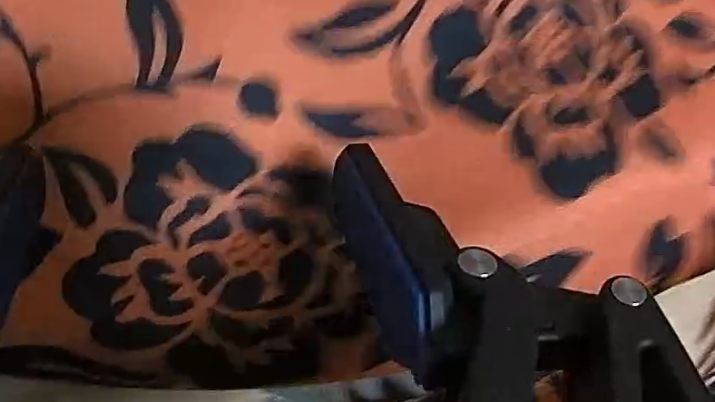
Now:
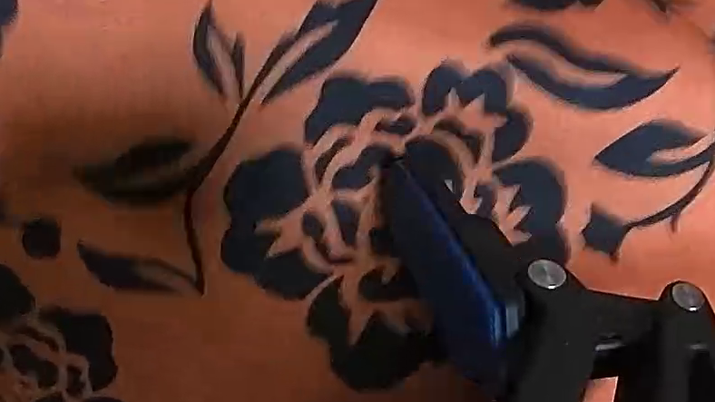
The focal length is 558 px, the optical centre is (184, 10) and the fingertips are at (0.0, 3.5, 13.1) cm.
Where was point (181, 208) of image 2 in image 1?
[390, 58]
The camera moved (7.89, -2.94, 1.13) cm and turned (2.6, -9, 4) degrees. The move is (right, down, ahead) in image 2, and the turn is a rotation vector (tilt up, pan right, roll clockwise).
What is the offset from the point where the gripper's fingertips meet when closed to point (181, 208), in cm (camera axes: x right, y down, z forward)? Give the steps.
In image 1: (390, 58)
Lens distortion: small
Corrected for the turn = (390, 58) rotated by (-2.6, 9, -4) degrees = (502, 69)
Parallax in x = 502 - 181 = 321 px
Pixels from centre = 502 - 184 = 318 px
Depth = (focal length × move right - pixels from centre × move ahead) / parallax = (558 × 7.89 - 318 × 1.13) / 321 = (4402.62 - 359.34) / 321 = 4043.28 / 321 = 12.6 cm
Right of the camera ≈ -0.1 cm
Down from the camera ≈ 4.7 cm
From the fingertips = (right, down, depth) - fingertips = (-0.1, 4.7, 12.6) - (0.0, 3.5, 13.1) = (-0.1, 1.2, -0.5) cm
If I closed now, would that point be between the fingertips? maybe
